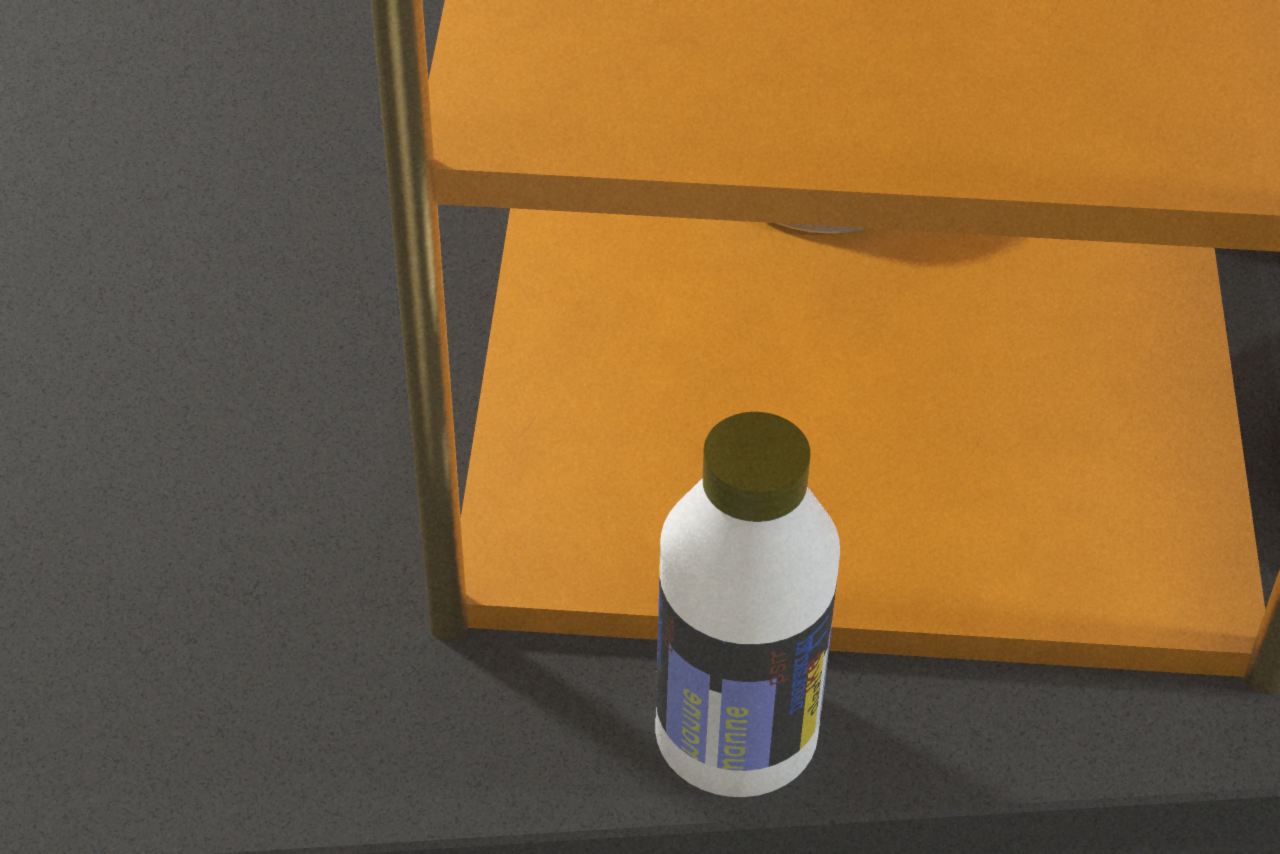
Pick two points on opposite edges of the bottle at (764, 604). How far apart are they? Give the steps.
Physical size ≈ 5.1 cm
Edge pixels: (659, 600), (833, 608)
Size in the image = √((833 − 659)² + (608 − 600)²) = 174 px
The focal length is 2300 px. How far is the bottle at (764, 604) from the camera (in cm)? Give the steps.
Distance from the camera = focal length × physical size / size in the image = 2300 × 5.1 / 174 = 67.4 cm
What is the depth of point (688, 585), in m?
0.660
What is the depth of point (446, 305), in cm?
87.2
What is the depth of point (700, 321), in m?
0.849
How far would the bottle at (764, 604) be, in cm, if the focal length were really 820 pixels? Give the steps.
Distance from the camera = focal length × physical size / size in the image = 820 × 5.1 / 174 = 24.0 cm
